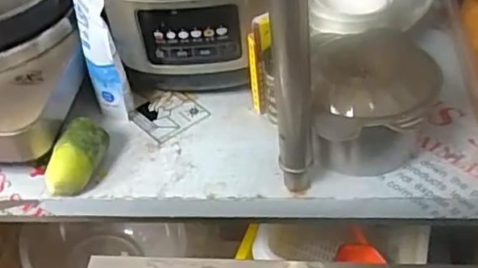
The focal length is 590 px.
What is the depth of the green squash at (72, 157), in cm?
72.3
